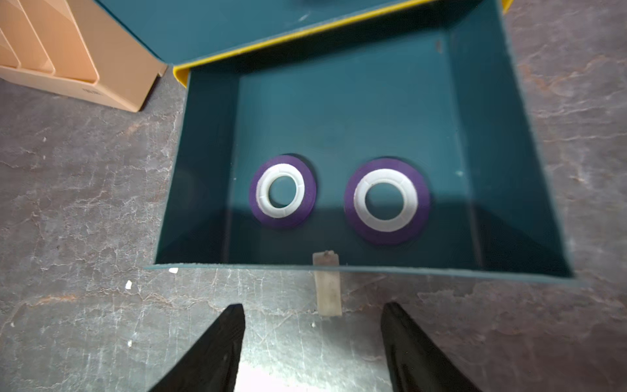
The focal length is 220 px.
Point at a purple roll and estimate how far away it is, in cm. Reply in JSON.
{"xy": [399, 229], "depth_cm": 14.3}
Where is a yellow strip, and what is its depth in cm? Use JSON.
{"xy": [181, 70], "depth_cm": 14.2}
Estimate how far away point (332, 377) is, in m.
0.137
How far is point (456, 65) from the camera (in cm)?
15.4
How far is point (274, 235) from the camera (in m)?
0.168
